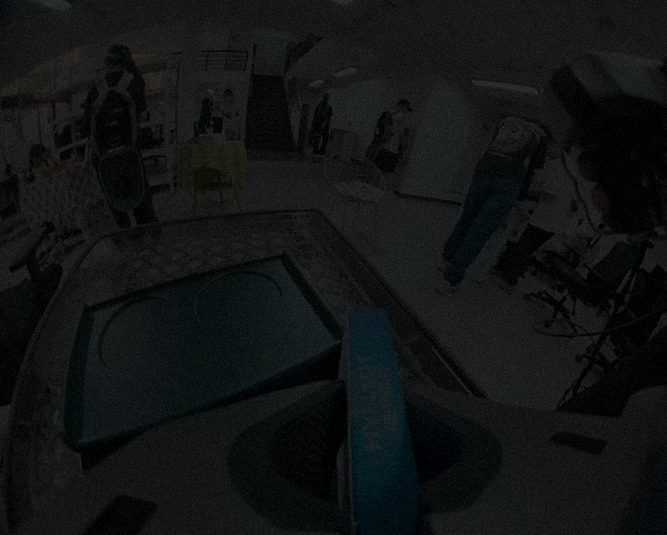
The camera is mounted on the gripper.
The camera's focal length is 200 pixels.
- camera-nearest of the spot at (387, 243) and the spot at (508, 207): The spot at (508, 207).
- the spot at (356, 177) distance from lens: 13 feet.
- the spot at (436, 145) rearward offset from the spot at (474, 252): 7 feet.
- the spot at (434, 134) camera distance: 10 feet.
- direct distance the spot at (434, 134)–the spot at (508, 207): 10 feet.
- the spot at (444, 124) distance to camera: 10 feet.
